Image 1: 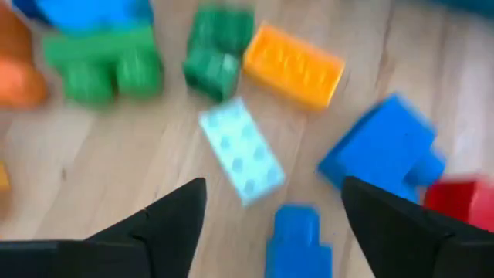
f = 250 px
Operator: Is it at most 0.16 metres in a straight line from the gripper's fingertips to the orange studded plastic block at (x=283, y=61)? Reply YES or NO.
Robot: YES.
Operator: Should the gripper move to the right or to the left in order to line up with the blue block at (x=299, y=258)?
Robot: Right.
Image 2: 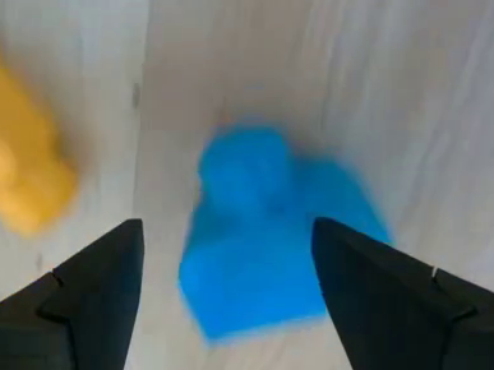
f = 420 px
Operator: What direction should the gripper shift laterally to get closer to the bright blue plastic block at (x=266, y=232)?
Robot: Right.
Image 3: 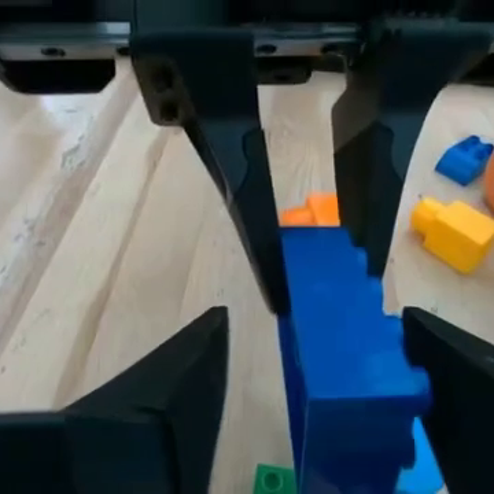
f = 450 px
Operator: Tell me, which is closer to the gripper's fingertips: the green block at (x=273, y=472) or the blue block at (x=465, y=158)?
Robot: The green block.
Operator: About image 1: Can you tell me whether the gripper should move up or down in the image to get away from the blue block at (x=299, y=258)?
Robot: Up.
